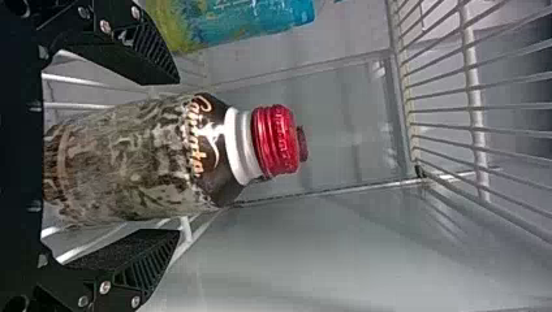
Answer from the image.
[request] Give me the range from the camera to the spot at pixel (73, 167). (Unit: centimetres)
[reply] 13.7
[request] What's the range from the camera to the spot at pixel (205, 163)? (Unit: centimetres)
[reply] 13.3
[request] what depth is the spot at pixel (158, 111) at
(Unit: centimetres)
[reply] 13.9
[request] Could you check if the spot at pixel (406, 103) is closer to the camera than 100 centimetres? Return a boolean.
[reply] True
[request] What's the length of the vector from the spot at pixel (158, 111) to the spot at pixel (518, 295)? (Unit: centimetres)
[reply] 21.1
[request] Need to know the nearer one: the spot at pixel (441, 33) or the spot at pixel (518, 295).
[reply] spot at pixel (518, 295)
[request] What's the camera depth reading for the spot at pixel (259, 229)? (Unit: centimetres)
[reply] 32.0
